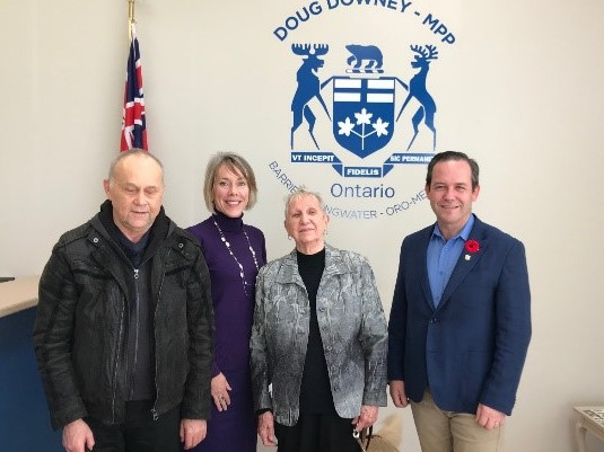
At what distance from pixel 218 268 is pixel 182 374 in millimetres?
447

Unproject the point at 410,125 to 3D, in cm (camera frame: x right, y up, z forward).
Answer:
(62, 58, 339)

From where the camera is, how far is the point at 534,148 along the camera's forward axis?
3398 millimetres

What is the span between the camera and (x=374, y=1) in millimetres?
3371

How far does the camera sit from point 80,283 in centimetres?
177

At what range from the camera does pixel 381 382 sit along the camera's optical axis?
214 centimetres

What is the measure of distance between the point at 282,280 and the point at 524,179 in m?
1.95

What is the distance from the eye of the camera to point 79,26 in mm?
3357

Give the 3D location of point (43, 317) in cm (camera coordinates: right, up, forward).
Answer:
(-78, -27, 177)

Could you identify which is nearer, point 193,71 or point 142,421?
point 142,421

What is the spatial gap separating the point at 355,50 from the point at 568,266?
177 centimetres

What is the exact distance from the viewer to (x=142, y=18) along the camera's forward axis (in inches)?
133

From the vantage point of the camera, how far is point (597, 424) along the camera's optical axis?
310cm

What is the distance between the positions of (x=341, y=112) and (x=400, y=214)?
682mm

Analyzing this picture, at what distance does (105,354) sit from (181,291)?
0.97ft

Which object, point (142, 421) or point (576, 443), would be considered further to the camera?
point (576, 443)

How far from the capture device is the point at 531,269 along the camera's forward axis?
3432mm

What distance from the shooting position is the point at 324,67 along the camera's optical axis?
3381 millimetres

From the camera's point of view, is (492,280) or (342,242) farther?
(342,242)

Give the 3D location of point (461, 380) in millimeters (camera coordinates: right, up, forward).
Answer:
(558, -542, 2051)

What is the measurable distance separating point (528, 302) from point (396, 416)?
78cm
